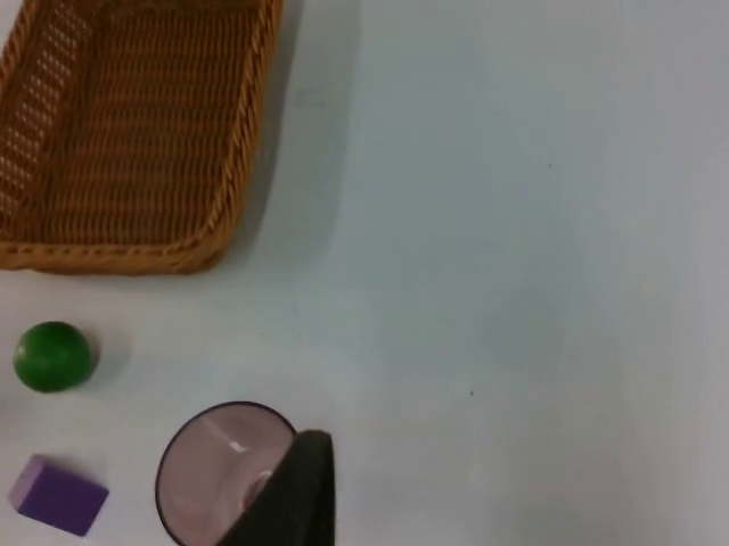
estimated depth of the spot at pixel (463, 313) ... 43.3 cm.
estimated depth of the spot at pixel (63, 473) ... 40.1 cm.
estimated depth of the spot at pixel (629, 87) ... 49.1 cm.
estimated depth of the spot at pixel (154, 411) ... 43.3 cm.
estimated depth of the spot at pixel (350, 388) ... 42.2 cm.
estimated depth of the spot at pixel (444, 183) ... 47.6 cm.
